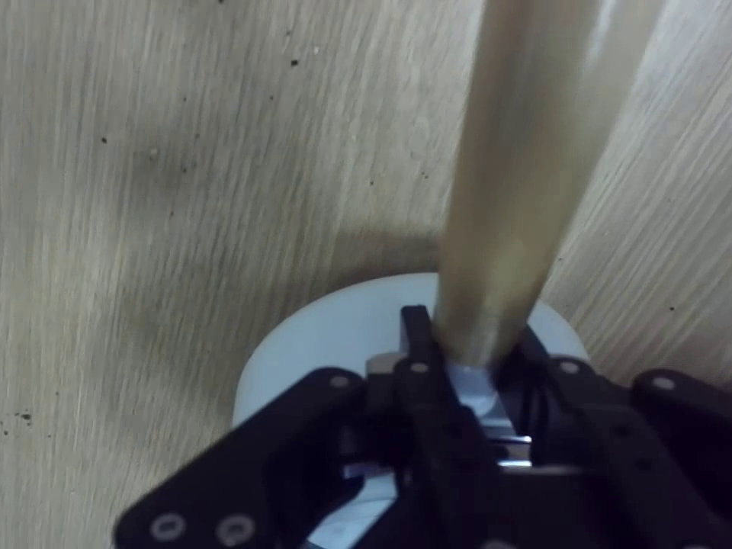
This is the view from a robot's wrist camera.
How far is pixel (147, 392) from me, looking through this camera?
26.6 centimetres
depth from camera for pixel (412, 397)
11.3 centimetres
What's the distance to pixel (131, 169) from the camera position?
21.4 centimetres
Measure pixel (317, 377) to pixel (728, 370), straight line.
29.2 centimetres
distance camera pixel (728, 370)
31.6 centimetres
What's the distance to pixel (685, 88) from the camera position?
22.8 centimetres
